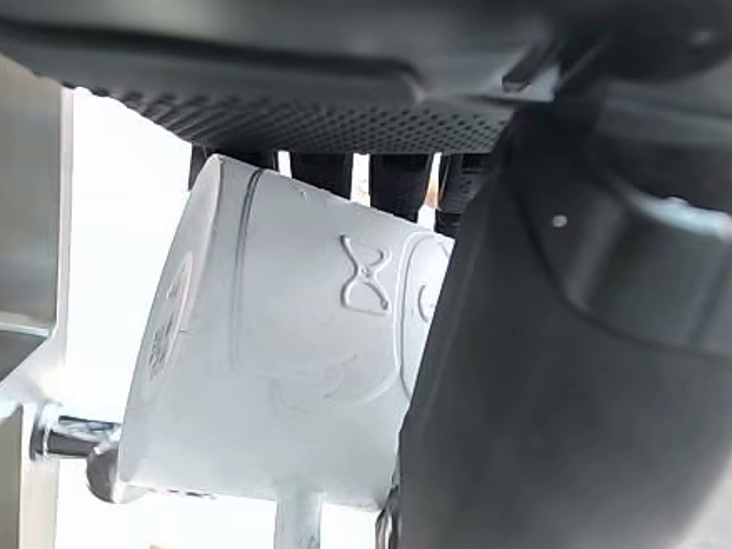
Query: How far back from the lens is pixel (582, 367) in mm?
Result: ~48 millimetres
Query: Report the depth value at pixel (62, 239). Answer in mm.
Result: ~352 millimetres
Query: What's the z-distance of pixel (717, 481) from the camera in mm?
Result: ~51 millimetres
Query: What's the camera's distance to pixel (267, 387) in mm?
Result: ~85 millimetres
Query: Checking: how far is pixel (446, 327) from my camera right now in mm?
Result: ~58 millimetres
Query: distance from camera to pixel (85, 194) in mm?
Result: ~368 millimetres
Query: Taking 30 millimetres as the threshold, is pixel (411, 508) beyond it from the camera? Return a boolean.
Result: true
